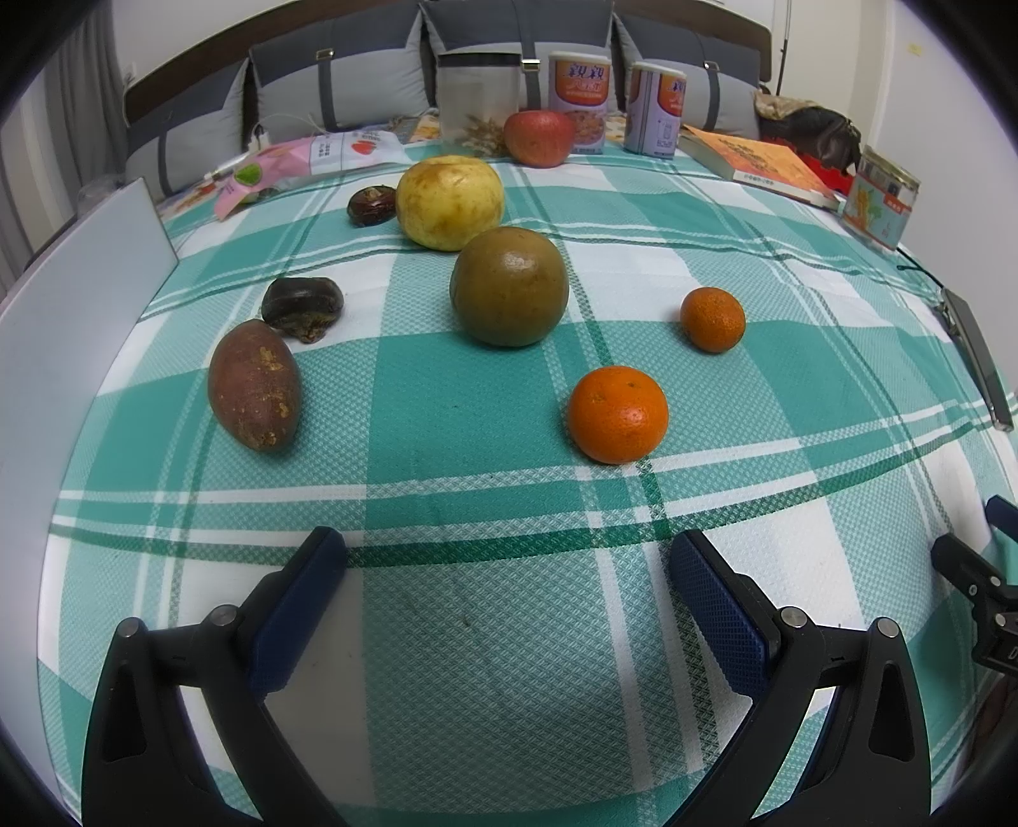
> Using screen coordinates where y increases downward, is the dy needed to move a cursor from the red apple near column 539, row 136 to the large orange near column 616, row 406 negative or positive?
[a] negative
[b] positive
b
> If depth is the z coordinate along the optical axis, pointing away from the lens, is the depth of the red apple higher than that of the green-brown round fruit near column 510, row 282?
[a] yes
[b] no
a
